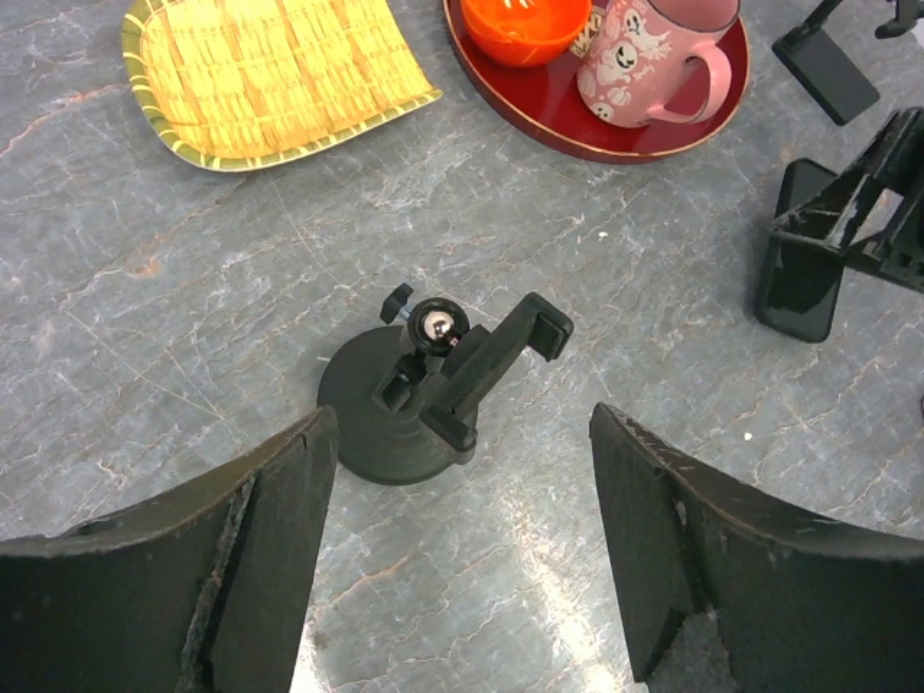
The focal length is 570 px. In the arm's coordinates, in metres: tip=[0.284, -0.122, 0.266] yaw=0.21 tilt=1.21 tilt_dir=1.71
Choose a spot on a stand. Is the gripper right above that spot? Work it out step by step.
Stand: at (406, 389)
Where the gripper would land: (399, 493)
Offset right in the image ~ -0.008 m
Offset up in the image ~ 0.036 m
Image right, in the arm's axes = (cos(yaw), sin(yaw)) = (cos(0.21), sin(0.21)) = (0.978, 0.208)
Image up, in the arm's axes = (-sin(yaw), cos(yaw)) = (-0.208, 0.978)
Move = offset right * image right + offset up * image up = -0.008 * (0.978, 0.208) + 0.036 * (-0.208, 0.978) = (-0.015, 0.034) m
New position = tip + move = (0.284, -0.122) + (-0.015, 0.034) = (0.269, -0.088) m
Length of the move = sqrt((-0.015)**2 + 0.034**2) = 0.037 m
Lined up (within 0.02 m)? 0.037 >= 0.02, so no
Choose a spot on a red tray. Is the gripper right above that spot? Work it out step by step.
Red tray: at (537, 97)
Where the gripper would land: (399, 493)
Offset right in the image ~ 0.109 m
Offset up in the image ~ 0.340 m
Image right, in the arm's axes = (cos(yaw), sin(yaw)) = (cos(0.21), sin(0.21)) = (0.978, 0.208)
Image up, in the arm's axes = (-sin(yaw), cos(yaw)) = (-0.208, 0.978)
Move = offset right * image right + offset up * image up = 0.109 * (0.978, 0.208) + 0.340 * (-0.208, 0.978) = (0.036, 0.355) m
New position = tip + move = (0.284, -0.122) + (0.036, 0.355) = (0.320, 0.233) m
Length of the move = sqrt(0.036**2 + 0.355**2) = 0.357 m
Lined up (within 0.02 m)? 0.357 >= 0.02, so no
